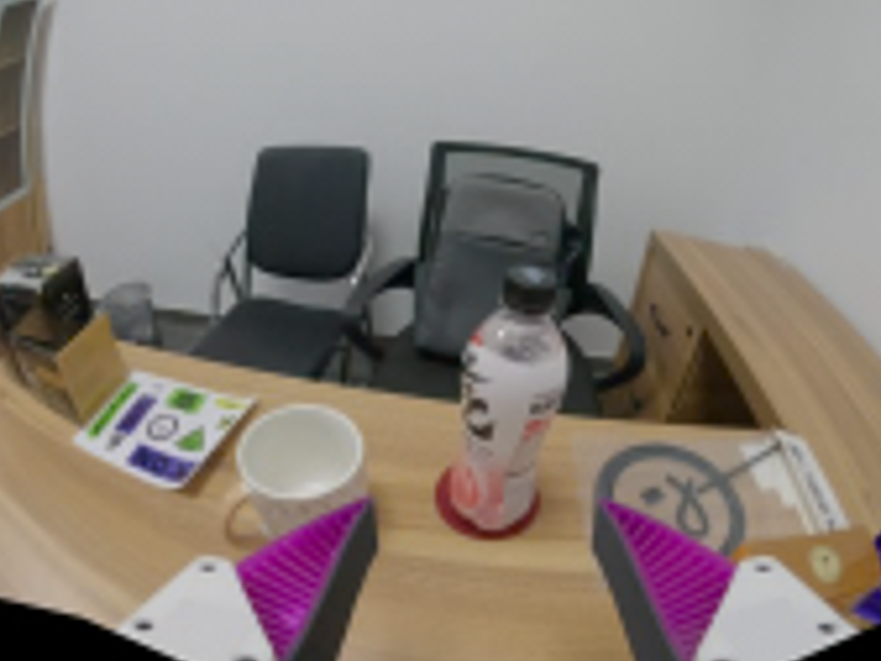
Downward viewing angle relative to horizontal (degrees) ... 32°
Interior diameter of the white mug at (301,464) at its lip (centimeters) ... 8 cm
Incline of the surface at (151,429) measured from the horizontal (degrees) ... 1°
